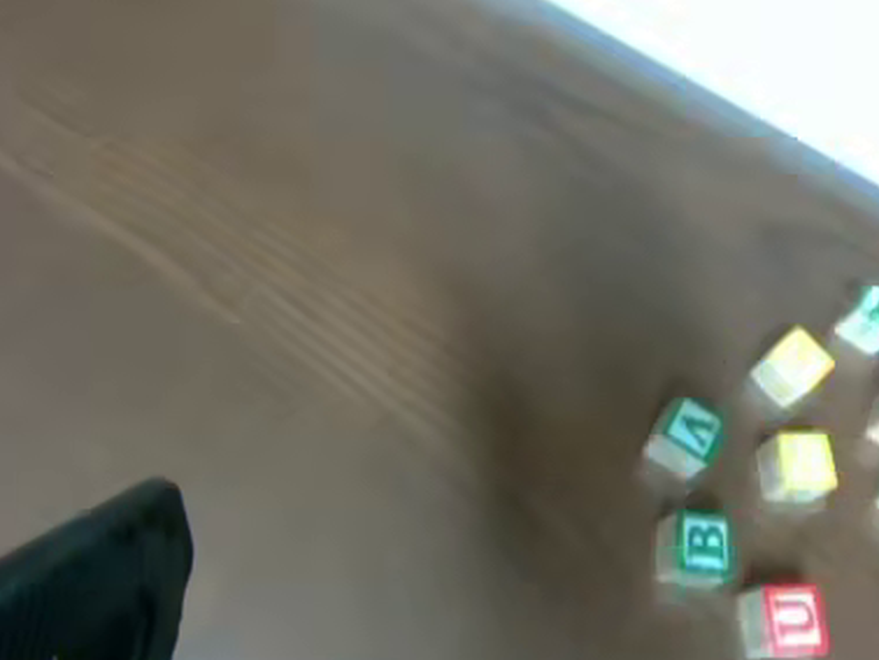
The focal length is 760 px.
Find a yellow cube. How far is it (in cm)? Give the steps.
Location: (798, 363)
Edge pixels: (768, 392), (817, 343)
Size in pixels = √((817 - 768)² + (392 - 343)²) = 69 px
Actual size ≈ 4.1 cm
Distance = focal length · actual size / size in pixels = 760 · 4.1 / 69 = 45.2 cm
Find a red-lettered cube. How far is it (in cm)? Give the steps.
Location: (782, 617)
Edge pixels: (740, 622), (824, 622)
Size in pixels = 824 - 740 = 84 px
Actual size ≈ 4.0 cm
Distance = focal length · actual size / size in pixels = 760 · 4.0 / 84 = 36.2 cm
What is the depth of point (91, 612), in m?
0.077
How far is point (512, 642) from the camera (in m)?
0.361
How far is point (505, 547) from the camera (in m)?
0.384
